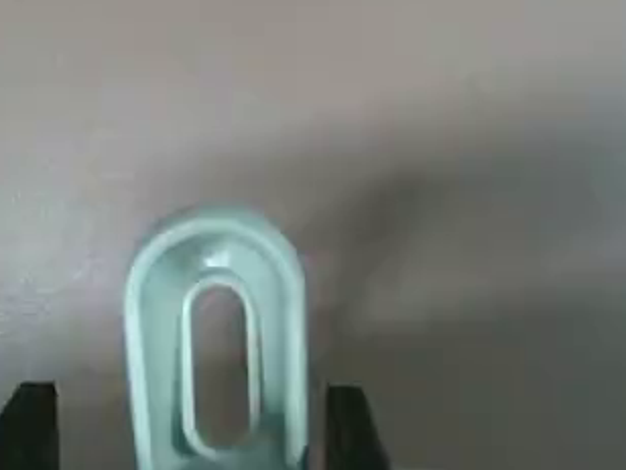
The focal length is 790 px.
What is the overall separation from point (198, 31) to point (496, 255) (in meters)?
0.11

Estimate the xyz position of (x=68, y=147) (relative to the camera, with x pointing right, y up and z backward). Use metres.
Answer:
(-0.072, 0.025, -0.224)

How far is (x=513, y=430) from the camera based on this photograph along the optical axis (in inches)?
9.08

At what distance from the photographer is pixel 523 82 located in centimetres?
23.3

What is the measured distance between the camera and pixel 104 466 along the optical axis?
0.22 metres

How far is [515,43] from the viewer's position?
0.765 ft

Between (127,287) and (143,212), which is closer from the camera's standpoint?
(127,287)

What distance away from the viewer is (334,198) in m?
0.23

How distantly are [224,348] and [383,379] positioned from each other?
4.5 centimetres

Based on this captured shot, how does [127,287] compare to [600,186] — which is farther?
[600,186]

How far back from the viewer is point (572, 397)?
0.23 meters

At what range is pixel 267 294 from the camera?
137 millimetres

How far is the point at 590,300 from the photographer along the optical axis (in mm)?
233

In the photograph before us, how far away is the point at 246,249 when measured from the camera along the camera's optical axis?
0.438ft

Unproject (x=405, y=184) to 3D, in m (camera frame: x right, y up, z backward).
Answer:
(0.026, 0.015, -0.230)

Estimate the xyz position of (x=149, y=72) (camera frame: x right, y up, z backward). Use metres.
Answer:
(-0.048, 0.048, -0.226)

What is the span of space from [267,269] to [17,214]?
0.12m

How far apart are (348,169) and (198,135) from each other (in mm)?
45

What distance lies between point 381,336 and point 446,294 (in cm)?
2.2

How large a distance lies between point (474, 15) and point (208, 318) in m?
0.12

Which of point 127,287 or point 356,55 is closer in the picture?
point 127,287
